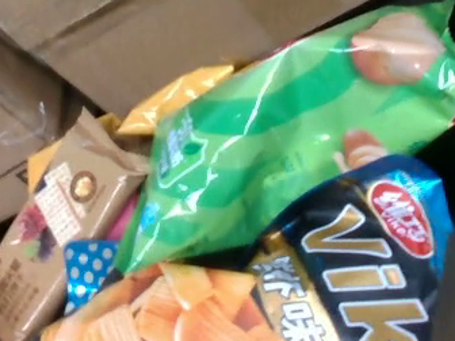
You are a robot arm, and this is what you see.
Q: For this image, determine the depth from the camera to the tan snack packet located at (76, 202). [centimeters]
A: 45.9
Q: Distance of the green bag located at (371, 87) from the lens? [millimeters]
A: 362
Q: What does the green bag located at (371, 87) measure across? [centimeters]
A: 6.2
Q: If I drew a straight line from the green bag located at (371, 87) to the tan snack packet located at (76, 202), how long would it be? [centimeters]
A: 18.4
